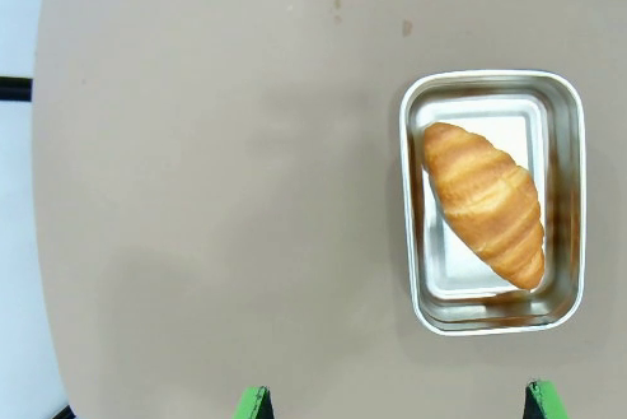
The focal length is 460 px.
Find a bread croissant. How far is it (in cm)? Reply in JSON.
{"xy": [490, 201], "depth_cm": 30.9}
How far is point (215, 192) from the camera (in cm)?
36.6
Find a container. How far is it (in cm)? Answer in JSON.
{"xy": [527, 112], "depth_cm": 33.5}
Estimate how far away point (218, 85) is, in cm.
34.2
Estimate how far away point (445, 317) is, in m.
0.365
